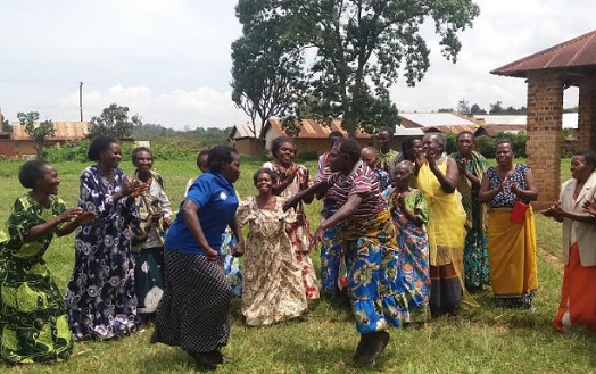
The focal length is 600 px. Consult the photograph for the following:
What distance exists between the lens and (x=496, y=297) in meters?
5.78

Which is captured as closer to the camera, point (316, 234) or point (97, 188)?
point (316, 234)

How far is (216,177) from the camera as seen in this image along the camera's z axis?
428cm

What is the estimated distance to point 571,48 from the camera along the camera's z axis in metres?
10.9

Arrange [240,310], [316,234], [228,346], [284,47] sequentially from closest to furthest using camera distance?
[316,234], [228,346], [240,310], [284,47]

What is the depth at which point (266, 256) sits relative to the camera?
5.65 meters

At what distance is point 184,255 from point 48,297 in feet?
4.12

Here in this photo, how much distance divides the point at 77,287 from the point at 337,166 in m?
2.53

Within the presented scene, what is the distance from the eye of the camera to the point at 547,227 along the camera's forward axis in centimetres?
1006

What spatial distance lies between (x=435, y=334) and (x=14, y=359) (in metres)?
3.33

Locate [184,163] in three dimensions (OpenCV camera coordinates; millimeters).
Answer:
(-6111, -1287, 32579)

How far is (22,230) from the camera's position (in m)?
4.41

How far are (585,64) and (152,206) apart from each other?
7949 millimetres

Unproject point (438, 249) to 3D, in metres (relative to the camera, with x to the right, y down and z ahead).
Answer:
(1.31, 0.58, 5.49)

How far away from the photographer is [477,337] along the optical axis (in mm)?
4881

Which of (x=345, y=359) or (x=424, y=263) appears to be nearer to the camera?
(x=345, y=359)

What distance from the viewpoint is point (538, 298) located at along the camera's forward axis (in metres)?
6.00

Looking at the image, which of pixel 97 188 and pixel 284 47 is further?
pixel 284 47

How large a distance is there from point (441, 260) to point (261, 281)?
1705 mm

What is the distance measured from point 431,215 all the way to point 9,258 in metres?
3.58

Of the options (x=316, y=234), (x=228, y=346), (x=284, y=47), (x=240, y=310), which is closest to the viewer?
(x=316, y=234)

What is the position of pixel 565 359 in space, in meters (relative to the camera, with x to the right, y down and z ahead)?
(2.00, 1.29, 4.34)

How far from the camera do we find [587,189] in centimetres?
484
